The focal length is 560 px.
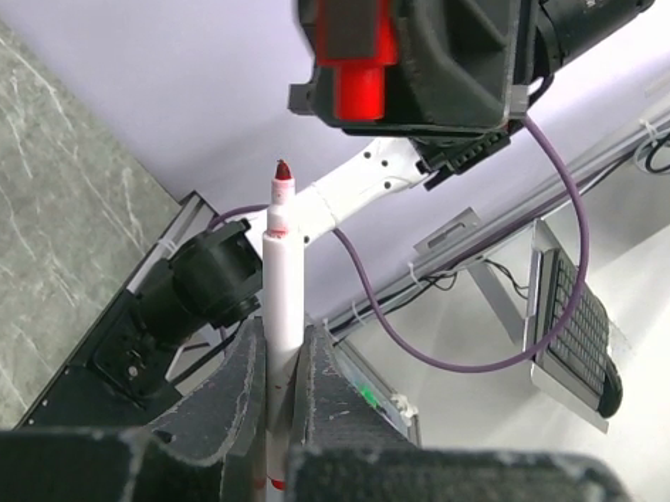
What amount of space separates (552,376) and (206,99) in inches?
22.18

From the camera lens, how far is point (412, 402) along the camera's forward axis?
1.08 meters

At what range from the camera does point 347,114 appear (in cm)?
10.9

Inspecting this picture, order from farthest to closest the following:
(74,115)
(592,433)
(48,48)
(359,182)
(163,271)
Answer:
(592,433) > (48,48) > (74,115) > (163,271) > (359,182)

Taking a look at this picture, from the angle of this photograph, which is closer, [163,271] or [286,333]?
[286,333]

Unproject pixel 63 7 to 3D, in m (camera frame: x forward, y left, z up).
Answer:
(0.703, 0.348, 0.312)

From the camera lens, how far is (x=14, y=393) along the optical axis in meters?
0.40

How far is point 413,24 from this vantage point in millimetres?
104

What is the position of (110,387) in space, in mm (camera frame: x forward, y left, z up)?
(478, 199, -121)

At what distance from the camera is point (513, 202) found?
81.4 centimetres

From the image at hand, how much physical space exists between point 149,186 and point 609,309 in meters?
0.79

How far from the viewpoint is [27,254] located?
49.1cm

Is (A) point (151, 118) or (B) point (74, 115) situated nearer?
(B) point (74, 115)

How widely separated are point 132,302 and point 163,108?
0.32 meters

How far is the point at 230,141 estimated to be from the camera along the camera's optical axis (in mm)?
776

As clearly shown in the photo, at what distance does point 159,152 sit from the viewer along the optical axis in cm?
78.7

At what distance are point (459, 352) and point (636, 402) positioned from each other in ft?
1.21

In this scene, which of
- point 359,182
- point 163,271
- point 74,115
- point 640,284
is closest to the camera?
point 359,182

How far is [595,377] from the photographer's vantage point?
0.82 metres

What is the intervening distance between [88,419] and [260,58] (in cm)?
48.9

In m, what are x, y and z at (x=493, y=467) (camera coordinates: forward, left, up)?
(0.032, -0.009, -0.013)

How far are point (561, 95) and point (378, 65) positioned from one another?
741 millimetres

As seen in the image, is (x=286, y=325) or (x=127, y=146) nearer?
(x=286, y=325)
